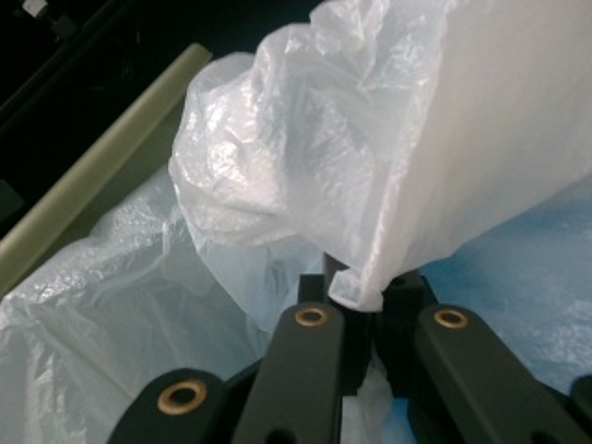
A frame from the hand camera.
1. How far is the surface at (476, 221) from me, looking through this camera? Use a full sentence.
The surface at (476, 221) sits 9.4 centimetres from the camera.
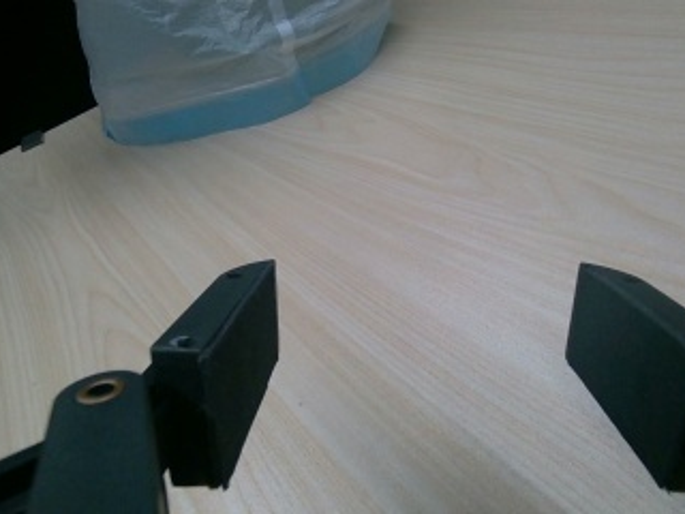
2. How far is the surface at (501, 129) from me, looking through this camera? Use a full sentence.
The surface at (501, 129) sits 24.3 centimetres from the camera.
